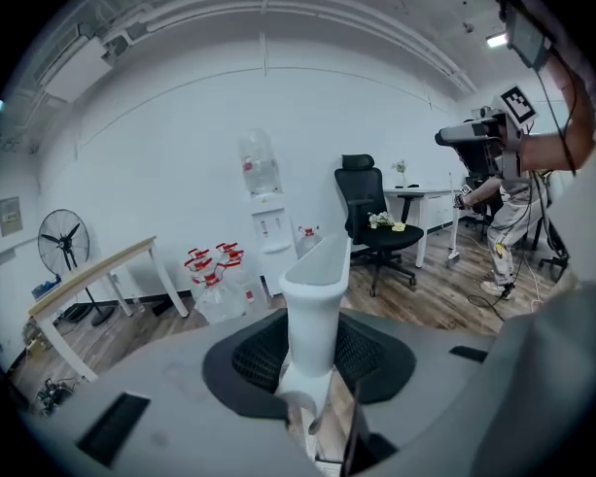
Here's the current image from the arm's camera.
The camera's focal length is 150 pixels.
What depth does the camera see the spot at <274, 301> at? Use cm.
116

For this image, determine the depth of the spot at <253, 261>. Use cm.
106

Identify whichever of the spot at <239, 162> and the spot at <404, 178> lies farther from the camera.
spot at <404, 178>

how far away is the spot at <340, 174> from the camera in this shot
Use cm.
125

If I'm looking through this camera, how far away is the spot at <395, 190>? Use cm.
124

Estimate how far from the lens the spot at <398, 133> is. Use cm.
133

